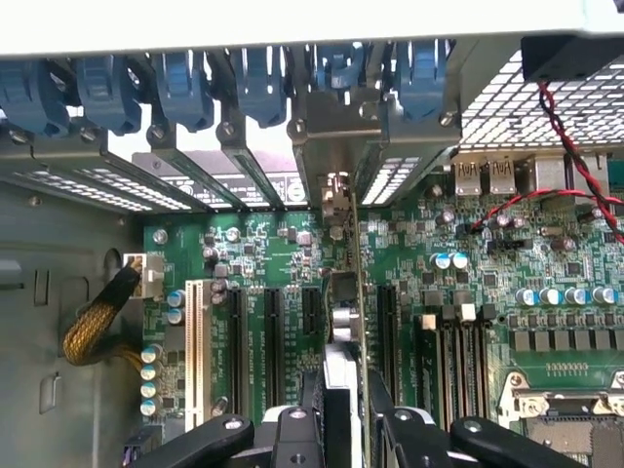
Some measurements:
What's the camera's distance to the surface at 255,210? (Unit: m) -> about 0.218 m
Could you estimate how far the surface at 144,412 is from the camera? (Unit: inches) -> about 8.0 in
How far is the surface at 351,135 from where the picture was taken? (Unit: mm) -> about 107 mm
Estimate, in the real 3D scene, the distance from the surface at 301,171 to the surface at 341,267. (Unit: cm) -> about 8.8 cm
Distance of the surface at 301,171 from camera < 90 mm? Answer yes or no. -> no
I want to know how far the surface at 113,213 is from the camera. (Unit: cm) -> about 20.4 cm
